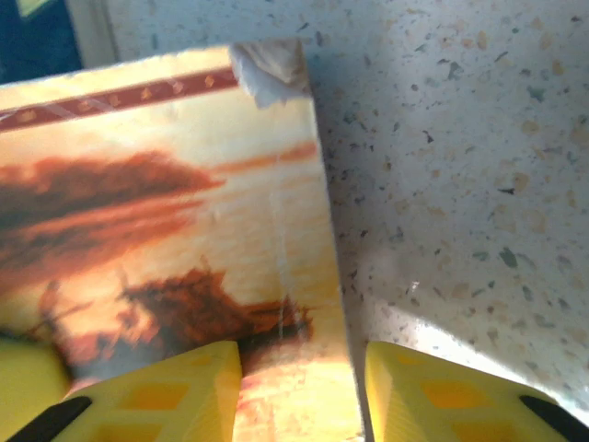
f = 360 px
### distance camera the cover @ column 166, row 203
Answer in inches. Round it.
3

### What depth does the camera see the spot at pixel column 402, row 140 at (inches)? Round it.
4

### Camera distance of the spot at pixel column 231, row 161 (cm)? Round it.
8

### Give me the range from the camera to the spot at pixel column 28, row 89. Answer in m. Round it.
0.08

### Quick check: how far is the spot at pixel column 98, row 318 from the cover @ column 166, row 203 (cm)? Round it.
3

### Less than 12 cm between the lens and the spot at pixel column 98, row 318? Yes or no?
Yes

